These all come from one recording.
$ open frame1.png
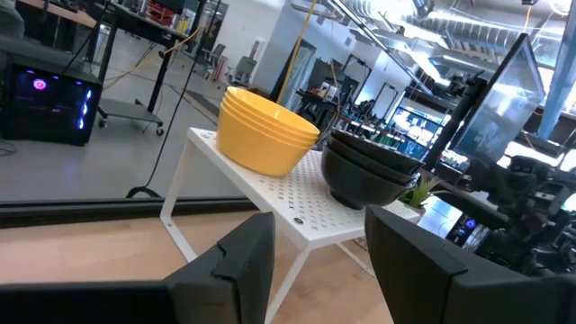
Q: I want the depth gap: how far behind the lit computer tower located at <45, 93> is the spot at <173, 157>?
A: 0.69 m.
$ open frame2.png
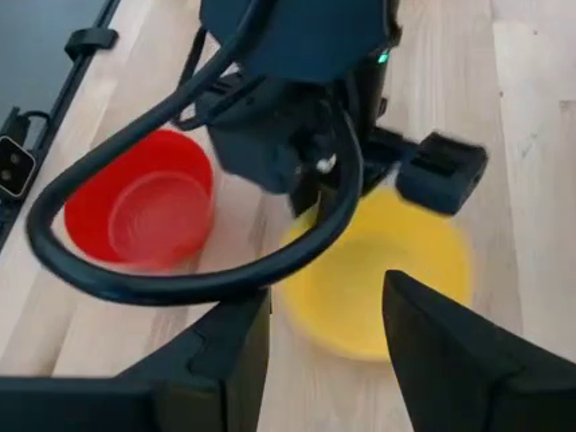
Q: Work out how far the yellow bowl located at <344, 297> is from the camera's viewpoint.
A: 0.31 m.
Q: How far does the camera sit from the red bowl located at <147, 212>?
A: 0.37 m.
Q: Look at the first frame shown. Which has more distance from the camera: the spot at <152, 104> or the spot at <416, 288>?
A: The spot at <152, 104>.
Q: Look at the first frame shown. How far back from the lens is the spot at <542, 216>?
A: 0.52 m.
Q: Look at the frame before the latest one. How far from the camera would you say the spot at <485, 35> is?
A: 3.17 m.
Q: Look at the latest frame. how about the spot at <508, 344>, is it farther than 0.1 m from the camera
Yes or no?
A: No.
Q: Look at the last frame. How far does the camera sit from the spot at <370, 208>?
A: 0.32 m.
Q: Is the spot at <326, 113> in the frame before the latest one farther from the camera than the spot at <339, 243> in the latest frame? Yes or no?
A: Yes.
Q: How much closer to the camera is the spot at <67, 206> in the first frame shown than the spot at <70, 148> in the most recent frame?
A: 0.10 m.
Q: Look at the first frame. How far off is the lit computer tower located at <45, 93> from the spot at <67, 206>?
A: 2.17 m.
